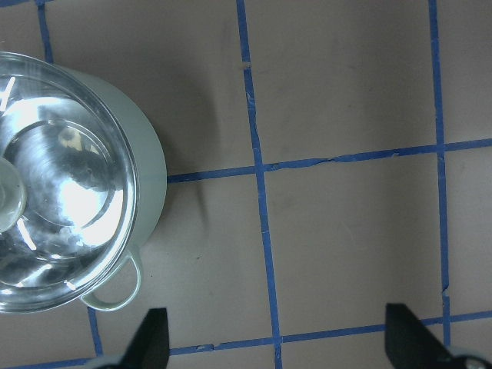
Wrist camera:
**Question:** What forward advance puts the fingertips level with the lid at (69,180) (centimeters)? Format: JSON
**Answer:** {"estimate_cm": 25.9}

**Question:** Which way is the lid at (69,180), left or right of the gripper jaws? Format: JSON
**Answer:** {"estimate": "left"}

